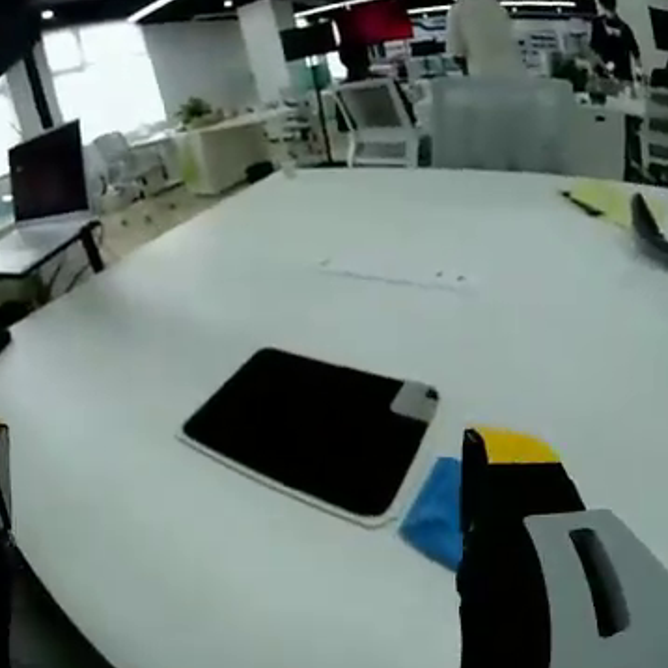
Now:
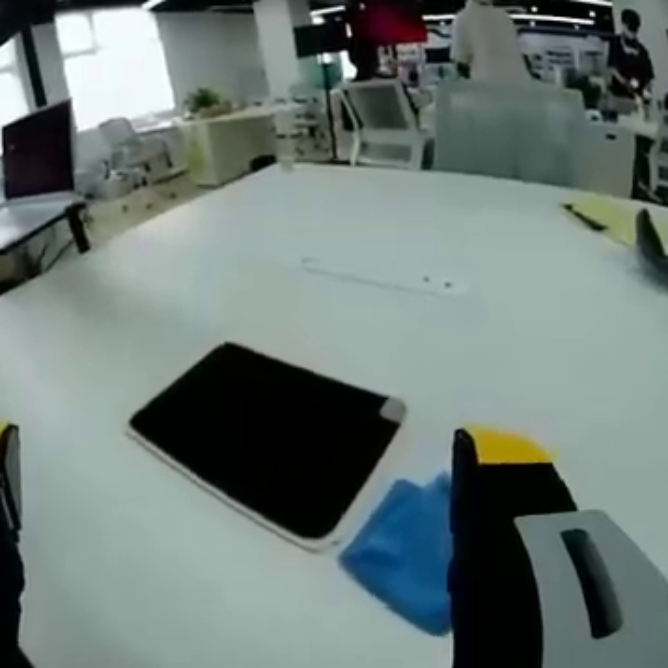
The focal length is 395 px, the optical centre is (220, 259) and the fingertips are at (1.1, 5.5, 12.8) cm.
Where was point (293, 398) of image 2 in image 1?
[337, 394]
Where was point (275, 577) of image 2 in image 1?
[341, 555]
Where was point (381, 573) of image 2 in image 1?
[438, 540]
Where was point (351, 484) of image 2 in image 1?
[400, 466]
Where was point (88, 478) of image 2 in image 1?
[146, 485]
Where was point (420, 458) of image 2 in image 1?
[455, 438]
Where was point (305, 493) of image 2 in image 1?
[359, 478]
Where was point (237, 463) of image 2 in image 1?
[292, 458]
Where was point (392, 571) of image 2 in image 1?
[447, 536]
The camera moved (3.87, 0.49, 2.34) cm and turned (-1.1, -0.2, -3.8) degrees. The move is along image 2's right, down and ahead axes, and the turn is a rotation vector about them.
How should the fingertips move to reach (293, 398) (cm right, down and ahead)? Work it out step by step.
Match in image 1: (337, 394)
Lens distortion: too large to triangulate
Depth ≈ 35.7 cm
Right of the camera ≈ 7.0 cm
Down from the camera ≈ 13.3 cm
Offset = (right, down, depth) − fingertips = (7.0, 13.3, 35.7) − (1.1, 5.5, 12.8) = (5.9, 7.8, 22.9) cm
Between the fingers? no
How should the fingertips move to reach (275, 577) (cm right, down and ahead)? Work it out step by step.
Match in image 1: (341, 555)
Lens distortion: too large to triangulate
Depth ≈ 20.2 cm
Right of the camera ≈ 3.7 cm
Down from the camera ≈ 21.7 cm
Offset = (right, down, depth) − fingertips = (3.7, 21.7, 20.2) − (1.1, 5.5, 12.8) = (2.6, 16.2, 7.4) cm
Between the fingers? no
